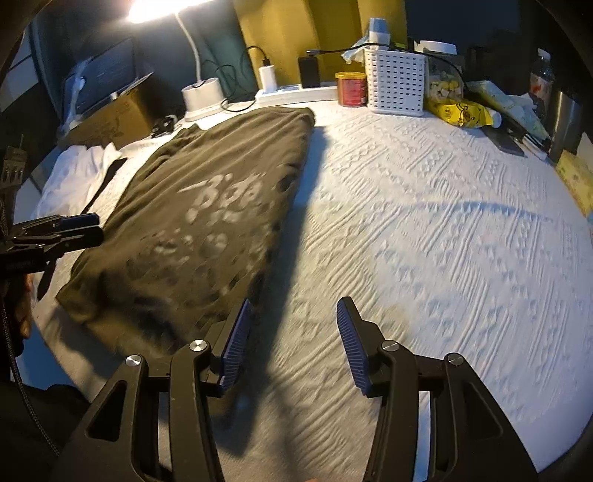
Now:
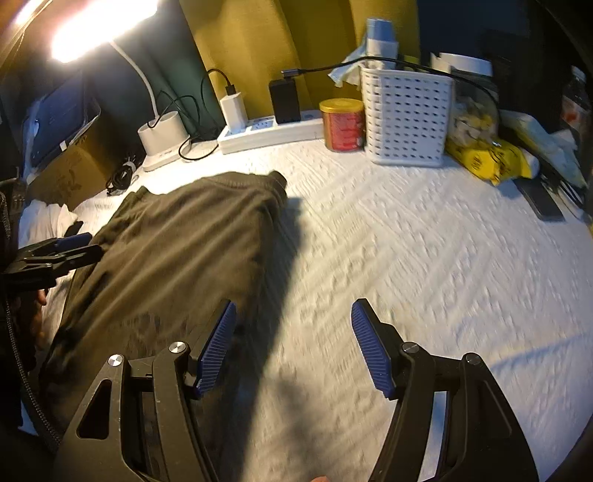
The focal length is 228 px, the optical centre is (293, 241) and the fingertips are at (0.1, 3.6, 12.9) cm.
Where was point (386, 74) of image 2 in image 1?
[380, 53]
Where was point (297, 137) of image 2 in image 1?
[317, 98]
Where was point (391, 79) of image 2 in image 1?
[383, 56]
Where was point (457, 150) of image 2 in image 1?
[434, 106]
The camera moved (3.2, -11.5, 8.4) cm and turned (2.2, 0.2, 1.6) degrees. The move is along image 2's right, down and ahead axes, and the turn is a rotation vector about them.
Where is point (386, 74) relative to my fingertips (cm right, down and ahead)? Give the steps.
Same point in image 1: (380, 53)
Lens distortion: too large to triangulate
Depth by eye ≈ 16.2 cm
Right of the camera ≈ 8.9 cm
Down from the camera ≈ -16.1 cm
Offset = (right, down, depth) - fingertips = (8.9, -16.1, 16.2) - (0.1, 3.6, 12.9) = (8.8, -19.7, 3.3) cm
Between the fingers? no
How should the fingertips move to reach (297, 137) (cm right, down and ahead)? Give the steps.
Same point in image 1: (317, 98)
Lens distortion: too large to triangulate
Depth by eye ≈ 30.7 cm
Right of the camera ≈ 0.5 cm
Down from the camera ≈ -15.1 cm
Offset = (right, down, depth) - fingertips = (0.5, -15.1, 30.7) - (0.1, 3.6, 12.9) = (0.4, -18.7, 17.8) cm
Between the fingers? no
